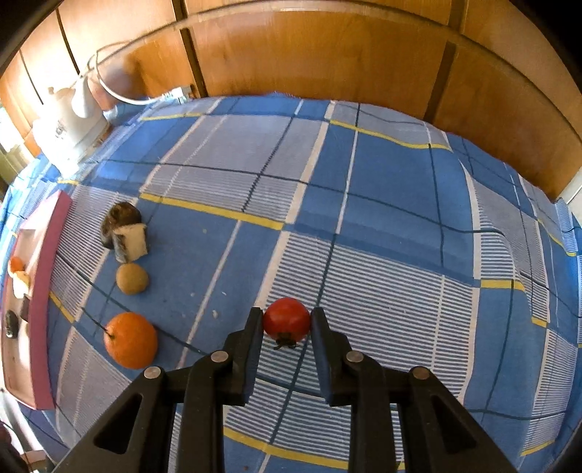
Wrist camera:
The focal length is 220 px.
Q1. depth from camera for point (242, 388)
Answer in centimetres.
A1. 6.6 cm.

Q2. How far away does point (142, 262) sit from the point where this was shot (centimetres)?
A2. 16.8 cm.

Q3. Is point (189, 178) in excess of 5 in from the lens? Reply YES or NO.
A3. YES.

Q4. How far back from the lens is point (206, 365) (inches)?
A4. 2.8 in.

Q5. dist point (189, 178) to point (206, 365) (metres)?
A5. 0.193 m.

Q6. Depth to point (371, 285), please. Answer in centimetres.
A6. 15.0 cm.

